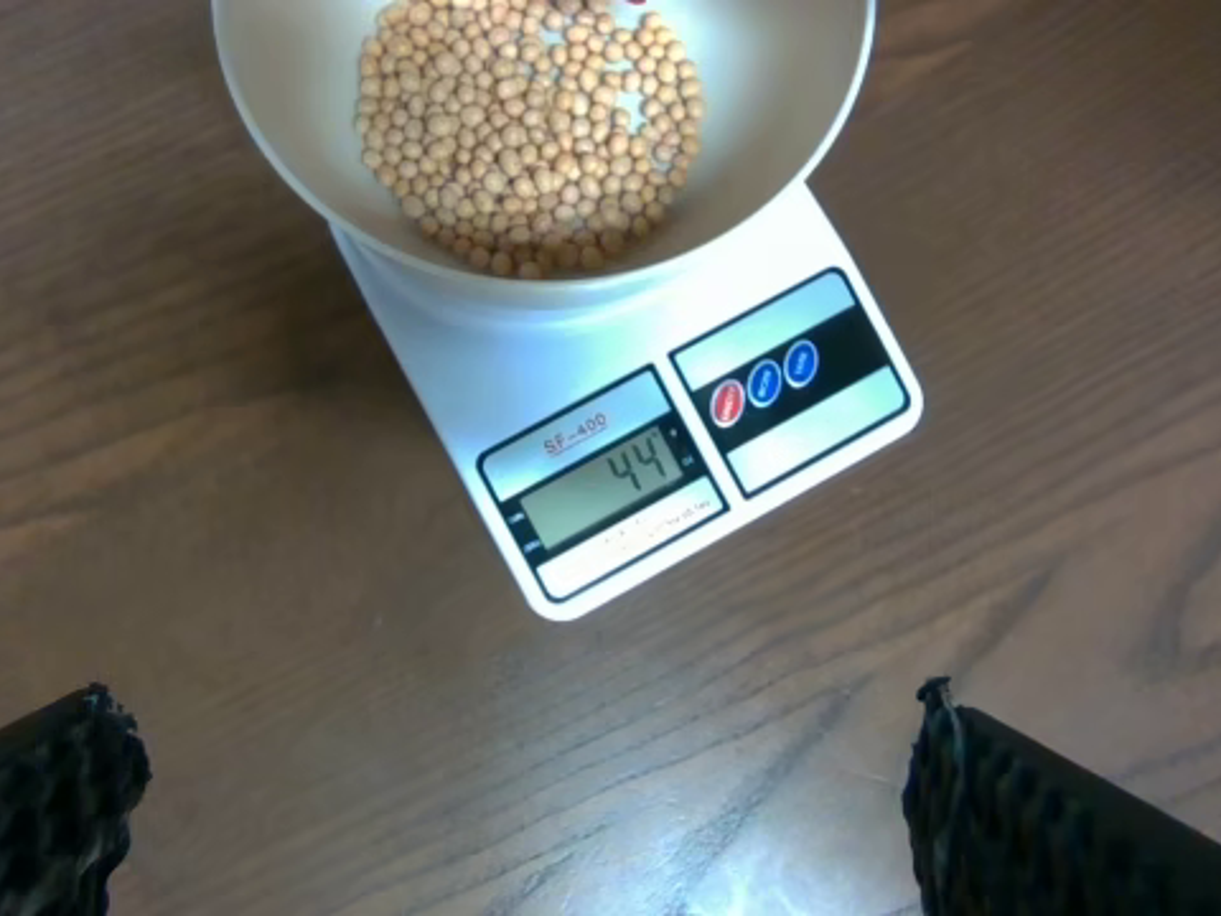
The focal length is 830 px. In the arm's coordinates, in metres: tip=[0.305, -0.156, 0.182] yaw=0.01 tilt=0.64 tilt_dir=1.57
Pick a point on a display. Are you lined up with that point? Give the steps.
Display: at (634, 469)
Spot straight below the gripper: (523, 661)
Error right in the picture: about 0.035 m
Error up in the picture: about 0.063 m
Picture right, in the arm's axes = (cos(yaw), sin(yaw)) = (cos(0.01), sin(0.01)) = (1.000, 0.010)
Picture up, in the arm's axes = (-sin(yaw), cos(yaw)) = (-0.010, 1.000)
Move = error right * picture right + error up * picture up = 0.035 * (1.000, 0.010) + 0.063 * (-0.010, 1.000) = (0.034, 0.063) m
Target = tip + move = (0.305, -0.156) + (0.034, 0.063) = (0.339, -0.093) m
Length of the move = sqrt(0.034^2 + 0.063^2) = 0.072 m
Lined up (within 0.02 m)? 0.072 >= 0.02, so no
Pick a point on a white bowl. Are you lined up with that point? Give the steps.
White bowl: at (782, 49)
Spot straight below the gripper: (523, 661)
Error right in the picture: about 0.071 m
Error up in the picture: about 0.175 m
Picture right, in the arm's axes = (cos(yaw), sin(yaw)) = (cos(0.01), sin(0.01)) = (1.000, 0.010)
Picture up, in the arm's axes = (-sin(yaw), cos(yaw)) = (-0.010, 1.000)
Move = error right * picture right + error up * picture up = 0.071 * (1.000, 0.010) + 0.175 * (-0.010, 1.000) = (0.069, 0.176) m
Target = tip + move = (0.305, -0.156) + (0.069, 0.176) = (0.374, 0.020) m
Length of the move = sqrt(0.069^2 + 0.176^2) = 0.189 m
Lined up (within 0.02 m)? 0.189 >= 0.02, so no
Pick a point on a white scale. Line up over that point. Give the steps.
White scale: at (639, 418)
Spot straight below the gripper: (523, 661)
Error right in the picture: about 0.037 m
Error up in the picture: about 0.080 m
Picture right, in the arm's axes = (cos(yaw), sin(yaw)) = (cos(0.01), sin(0.01)) = (1.000, 0.010)
Picture up, in the arm's axes = (-sin(yaw), cos(yaw)) = (-0.010, 1.000)
Move = error right * picture right + error up * picture up = 0.037 * (1.000, 0.010) + 0.080 * (-0.010, 1.000) = (0.036, 0.080) m
Target = tip + move = (0.305, -0.156) + (0.036, 0.080) = (0.341, -0.076) m
Length of the move = sqrt(0.036^2 + 0.080^2) = 0.088 m
Lined up already (within 0.02 m)? 0.088 >= 0.02, so no
